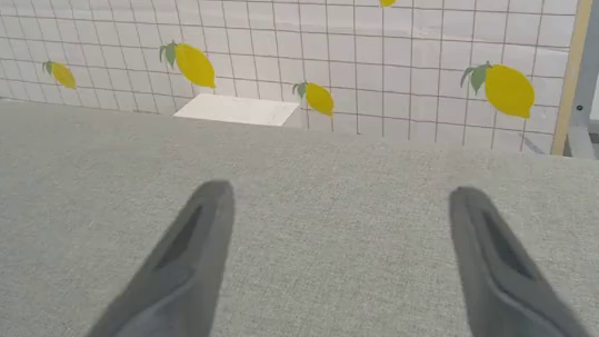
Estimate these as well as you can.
Q: Pick the nearer of the spot at pixel (x=360, y=92) and the spot at pixel (x=392, y=215).
A: spot at pixel (x=392, y=215)
Q: Which of the spot at pixel (x=491, y=290) or the spot at pixel (x=349, y=128) is the shorter distance from the camera?
A: spot at pixel (x=491, y=290)
Q: How far does the camera sit from the spot at pixel (x=560, y=219), in inches? Just the number.
A: 12.3
Q: quick check: the spot at pixel (x=517, y=201) or the spot at pixel (x=69, y=12) closer to cam?
A: spot at pixel (x=517, y=201)
Q: What is the true 3D distance from the spot at pixel (x=360, y=92) to the spot at pixel (x=491, y=290), in inches? Just the number.
A: 31.9
Q: distance the spot at pixel (x=560, y=219) and the spot at pixel (x=349, y=128)
Answer in inches. Just the number.
A: 24.2
